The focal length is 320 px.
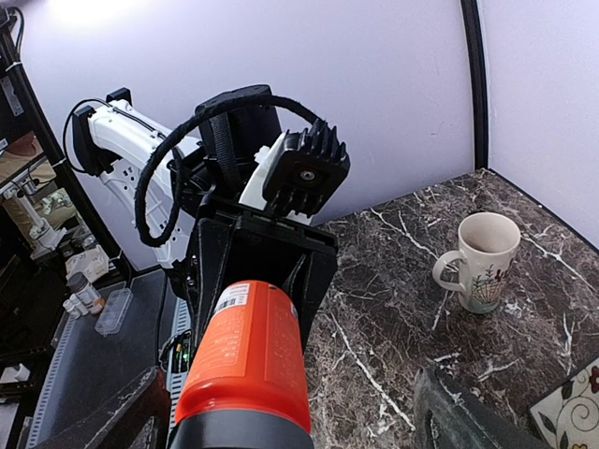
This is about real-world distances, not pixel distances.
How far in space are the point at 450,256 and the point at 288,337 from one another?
334mm

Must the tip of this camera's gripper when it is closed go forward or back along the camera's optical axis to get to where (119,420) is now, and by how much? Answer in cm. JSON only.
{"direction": "back", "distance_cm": 3.3}

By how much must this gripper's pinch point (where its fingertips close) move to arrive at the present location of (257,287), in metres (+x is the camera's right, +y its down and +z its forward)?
(-0.018, -0.019, 0.074)

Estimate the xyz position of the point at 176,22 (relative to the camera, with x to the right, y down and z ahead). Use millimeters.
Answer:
(-224, -397, 516)

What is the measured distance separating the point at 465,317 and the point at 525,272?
6.09 inches

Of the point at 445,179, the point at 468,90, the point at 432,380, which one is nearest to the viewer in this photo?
the point at 432,380

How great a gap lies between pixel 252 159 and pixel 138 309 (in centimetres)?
58.3

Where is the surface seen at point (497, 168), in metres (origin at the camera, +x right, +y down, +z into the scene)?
(0.559, -0.153, 0.736)

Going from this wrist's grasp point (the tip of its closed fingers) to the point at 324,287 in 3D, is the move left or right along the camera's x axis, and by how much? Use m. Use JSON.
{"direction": "right", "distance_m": 0.021}

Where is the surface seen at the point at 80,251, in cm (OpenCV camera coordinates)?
(-78.8, 9.7, 102.7)

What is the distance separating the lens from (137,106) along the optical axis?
23.03 inches

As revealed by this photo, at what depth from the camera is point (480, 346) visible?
39.2 centimetres

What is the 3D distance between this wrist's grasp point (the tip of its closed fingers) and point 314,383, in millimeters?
386

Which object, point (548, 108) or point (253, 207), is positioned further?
point (548, 108)

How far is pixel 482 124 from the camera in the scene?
716 millimetres

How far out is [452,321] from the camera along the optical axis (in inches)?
17.47

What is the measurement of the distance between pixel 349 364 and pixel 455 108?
0.662m

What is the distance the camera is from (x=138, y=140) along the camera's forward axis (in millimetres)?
344

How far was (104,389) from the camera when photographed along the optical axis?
19.57 inches

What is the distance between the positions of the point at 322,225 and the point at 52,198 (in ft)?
3.387

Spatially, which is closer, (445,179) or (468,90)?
(468,90)

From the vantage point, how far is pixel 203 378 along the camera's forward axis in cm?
10.1

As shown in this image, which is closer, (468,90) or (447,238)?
(447,238)

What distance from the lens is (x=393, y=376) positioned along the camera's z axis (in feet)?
1.329

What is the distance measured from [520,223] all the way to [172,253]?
0.677 m

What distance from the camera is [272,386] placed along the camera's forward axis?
9.9 centimetres

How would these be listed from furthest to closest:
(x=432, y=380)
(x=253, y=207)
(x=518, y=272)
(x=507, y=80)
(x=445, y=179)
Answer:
1. (x=445, y=179)
2. (x=507, y=80)
3. (x=518, y=272)
4. (x=253, y=207)
5. (x=432, y=380)
